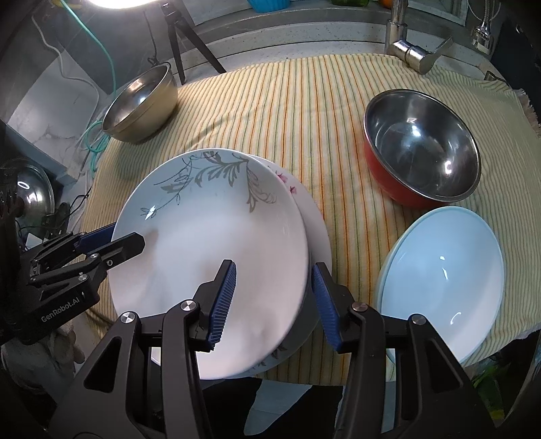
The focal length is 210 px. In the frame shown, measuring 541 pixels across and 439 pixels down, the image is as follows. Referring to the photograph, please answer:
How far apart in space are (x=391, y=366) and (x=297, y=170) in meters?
0.206

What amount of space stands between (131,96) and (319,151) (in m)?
0.346

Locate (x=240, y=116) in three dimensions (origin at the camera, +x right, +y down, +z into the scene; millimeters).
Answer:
(-38, -122, 239)

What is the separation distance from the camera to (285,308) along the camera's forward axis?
11.7 centimetres

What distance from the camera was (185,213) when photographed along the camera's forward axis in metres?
0.185

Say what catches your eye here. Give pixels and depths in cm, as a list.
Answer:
- beige steel bowl (142, 104): 20.8 cm
- pink-flowered plate (312, 216): 15.2 cm
- pale blue bowl (443, 280): 11.5 cm
- red steel bowl (421, 145): 15.4 cm

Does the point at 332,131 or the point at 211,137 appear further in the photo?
the point at 211,137

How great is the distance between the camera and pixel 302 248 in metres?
0.120

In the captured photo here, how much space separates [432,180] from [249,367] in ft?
0.680

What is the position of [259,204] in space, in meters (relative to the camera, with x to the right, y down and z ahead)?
(-0.009, -0.007, 0.160)

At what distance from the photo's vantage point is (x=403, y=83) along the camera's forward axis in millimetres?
206

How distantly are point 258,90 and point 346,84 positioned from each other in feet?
0.394

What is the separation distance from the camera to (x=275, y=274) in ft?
0.459

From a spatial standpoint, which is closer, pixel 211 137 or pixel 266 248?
pixel 266 248

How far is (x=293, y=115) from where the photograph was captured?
221 mm

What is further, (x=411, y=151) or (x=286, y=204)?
(x=411, y=151)

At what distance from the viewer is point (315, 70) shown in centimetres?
24.9

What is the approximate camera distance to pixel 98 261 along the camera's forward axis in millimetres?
106
